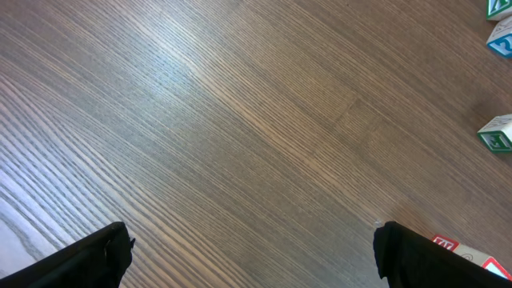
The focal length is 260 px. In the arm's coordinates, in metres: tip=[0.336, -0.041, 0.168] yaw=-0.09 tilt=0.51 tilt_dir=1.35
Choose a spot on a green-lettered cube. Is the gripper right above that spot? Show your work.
Green-lettered cube: at (496, 133)
Where the gripper would land: (244, 185)
Gap right in the picture: about 0.266 m
Gap up in the picture: about 0.056 m
Picture right, in the arm's axes = (cos(yaw), sin(yaw)) = (cos(-0.09), sin(-0.09)) = (0.996, -0.090)
Picture up, in the arm's axes = (-sin(yaw), cos(yaw)) = (0.090, 0.996)
Move = gap right * picture right + gap up * picture up = 0.266 * (0.996, -0.090) + 0.056 * (0.090, 0.996) = (0.270, 0.032) m
New position = tip + move = (0.336, -0.041) + (0.270, 0.032) = (0.606, -0.009) m
Length of the move = sqrt(0.270^2 + 0.032^2) = 0.272 m
Lined up (within 0.02 m)? 0.272 >= 0.02, so no
